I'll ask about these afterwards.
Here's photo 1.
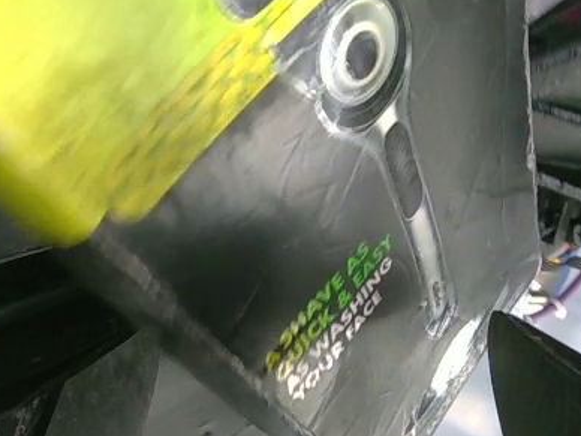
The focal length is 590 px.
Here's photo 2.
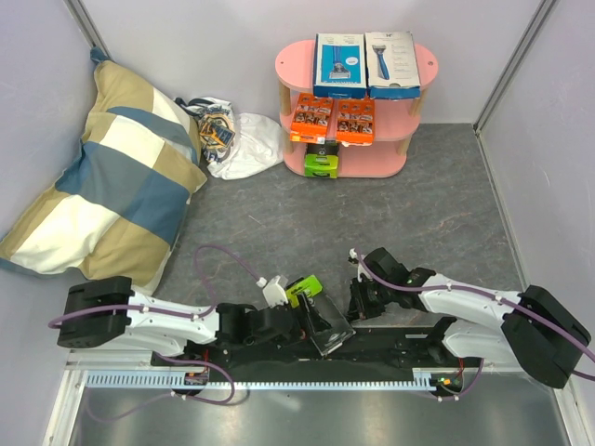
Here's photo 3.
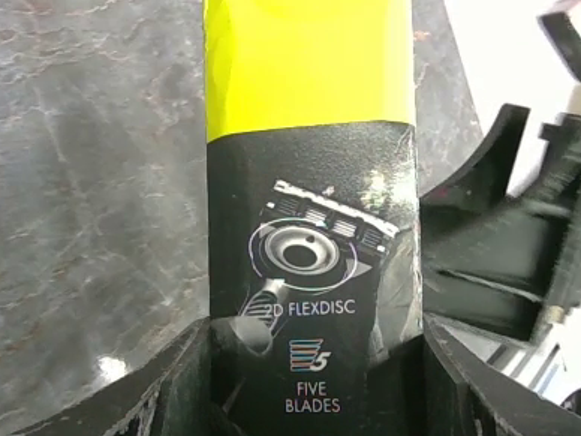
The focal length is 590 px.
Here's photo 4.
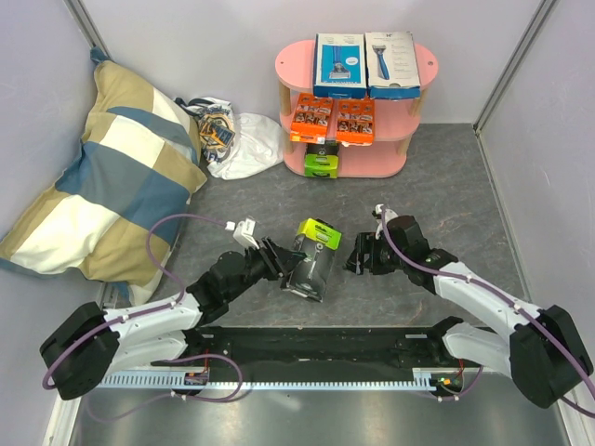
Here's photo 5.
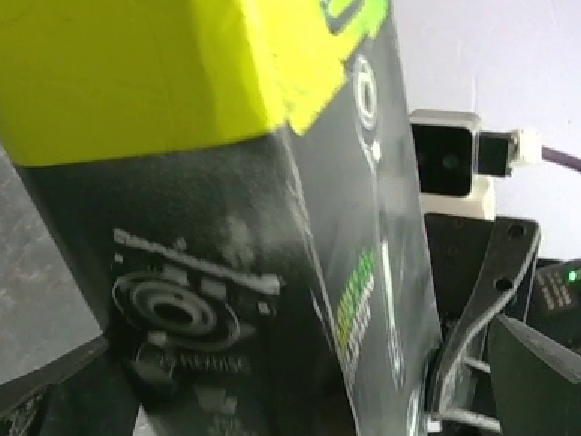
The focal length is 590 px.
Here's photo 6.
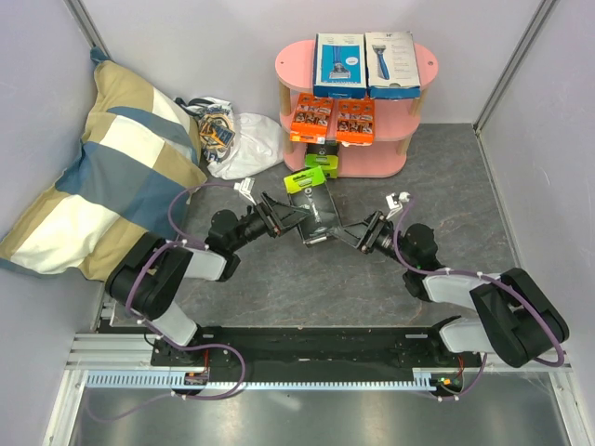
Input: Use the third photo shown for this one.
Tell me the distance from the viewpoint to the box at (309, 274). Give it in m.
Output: about 0.131 meters
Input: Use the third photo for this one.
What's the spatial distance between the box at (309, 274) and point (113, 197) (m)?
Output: about 0.163 meters
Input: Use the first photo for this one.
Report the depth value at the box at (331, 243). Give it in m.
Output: about 0.105 meters
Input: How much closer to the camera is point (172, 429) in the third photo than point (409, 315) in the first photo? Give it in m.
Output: 0.029 meters
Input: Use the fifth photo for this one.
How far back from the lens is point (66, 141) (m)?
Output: about 0.095 meters
